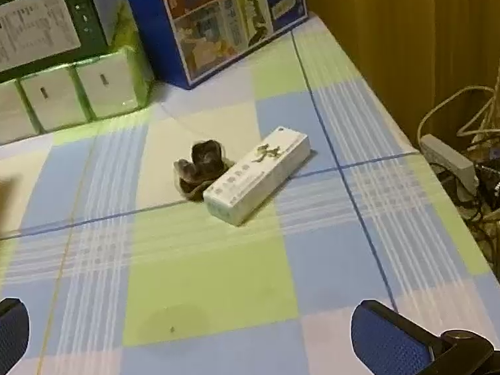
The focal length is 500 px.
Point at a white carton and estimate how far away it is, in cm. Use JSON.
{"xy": [256, 177], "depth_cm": 48.7}
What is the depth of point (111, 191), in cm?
57.6
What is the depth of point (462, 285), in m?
0.353
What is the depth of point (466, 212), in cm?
80.7
